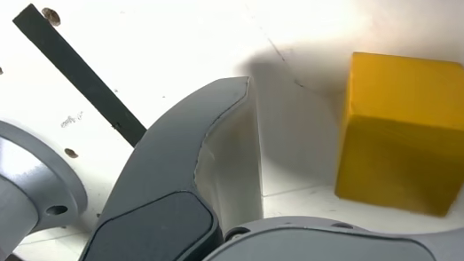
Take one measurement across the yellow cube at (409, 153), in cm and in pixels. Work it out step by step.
Real span ≈ 5.4 cm
Endpoints: (400, 208), (426, 59)
Apparent span = sqrt((426 - 400)^2 + (208 - 59)^2) = 151 px
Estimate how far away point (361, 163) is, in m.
0.11
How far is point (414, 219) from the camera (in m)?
0.18
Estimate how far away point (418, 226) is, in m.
0.18
